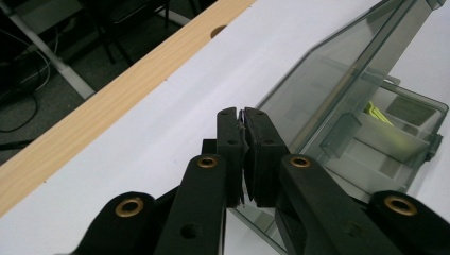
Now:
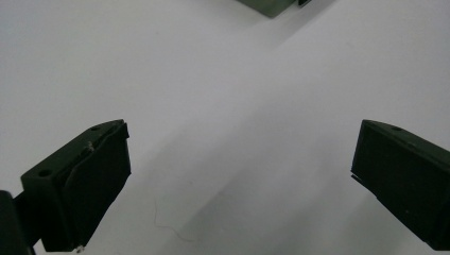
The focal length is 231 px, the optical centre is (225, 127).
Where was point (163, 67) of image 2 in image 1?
out of view
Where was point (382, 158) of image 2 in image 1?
on the gripper
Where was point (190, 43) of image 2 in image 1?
out of view
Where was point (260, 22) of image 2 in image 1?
out of view
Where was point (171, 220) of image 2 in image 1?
out of view
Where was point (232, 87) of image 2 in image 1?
out of view
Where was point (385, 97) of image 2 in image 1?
out of view
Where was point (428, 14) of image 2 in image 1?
out of view
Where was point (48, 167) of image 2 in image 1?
on the gripper
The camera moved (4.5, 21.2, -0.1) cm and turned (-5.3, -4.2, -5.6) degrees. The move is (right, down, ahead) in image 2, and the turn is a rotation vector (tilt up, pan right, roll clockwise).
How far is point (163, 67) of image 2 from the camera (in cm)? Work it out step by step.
Match in image 1: out of view, so can't triangulate
Depth by eye ≈ 18.3 cm
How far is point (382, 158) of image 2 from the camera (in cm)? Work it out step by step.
Match in image 1: it moves with the camera, so can't triangulate
Depth by eye ≈ 7.9 cm
